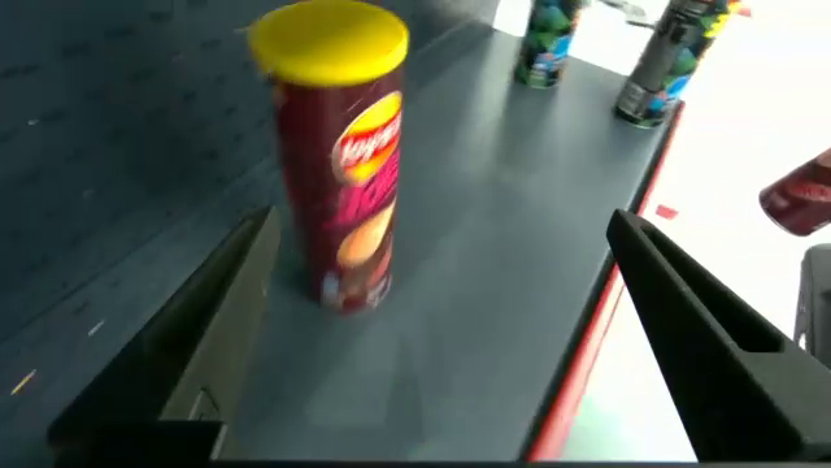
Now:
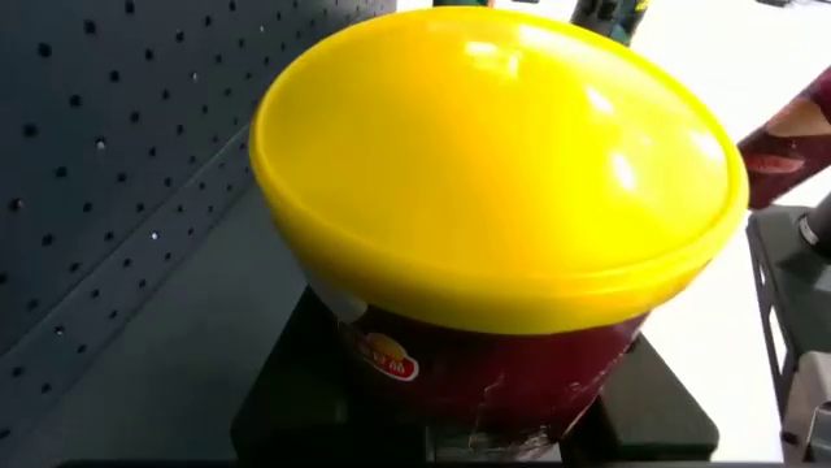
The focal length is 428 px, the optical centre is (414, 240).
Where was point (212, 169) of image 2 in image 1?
hidden
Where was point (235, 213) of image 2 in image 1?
hidden
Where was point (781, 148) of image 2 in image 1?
[825, 178]
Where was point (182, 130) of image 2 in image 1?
hidden
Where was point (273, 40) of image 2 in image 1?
hidden
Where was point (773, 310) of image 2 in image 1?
[807, 334]
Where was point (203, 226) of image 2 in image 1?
hidden
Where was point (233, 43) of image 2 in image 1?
hidden
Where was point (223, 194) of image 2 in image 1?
hidden
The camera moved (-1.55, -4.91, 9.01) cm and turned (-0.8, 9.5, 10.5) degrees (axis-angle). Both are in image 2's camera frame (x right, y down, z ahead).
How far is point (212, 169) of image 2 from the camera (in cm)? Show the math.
In image 1: hidden, so can't triangulate
Depth ~ 32.1 cm
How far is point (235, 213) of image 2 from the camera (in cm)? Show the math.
In image 1: hidden, so can't triangulate
Depth ~ 34.7 cm
